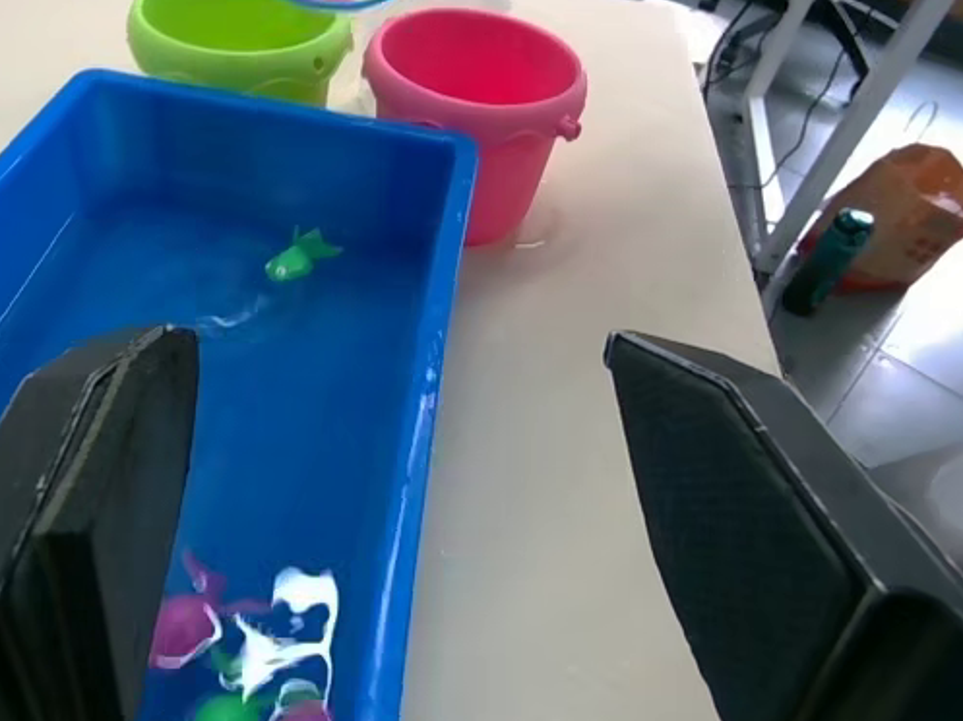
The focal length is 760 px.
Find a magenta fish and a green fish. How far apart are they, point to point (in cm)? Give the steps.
Magenta fish: pixel (185, 630), depth ≈ 23.4 cm
Green fish: pixel (293, 264), depth ≈ 36.3 cm
Gap across the image ≈ 12.2 cm
Depth gap = 36.3 - 23.4 = 12.9 cm
Straight-line distance = sqrt(gap across the image^2 + depth gap^2) = sqrt(12.2^2 + 12.9^2) = 17.8 cm
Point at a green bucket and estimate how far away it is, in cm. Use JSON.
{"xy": [202, 26], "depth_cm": 42.2}
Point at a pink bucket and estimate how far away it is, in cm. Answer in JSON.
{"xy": [491, 78], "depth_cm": 42.5}
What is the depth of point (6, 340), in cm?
31.1
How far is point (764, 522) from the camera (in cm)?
6.5
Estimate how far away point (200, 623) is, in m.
0.24
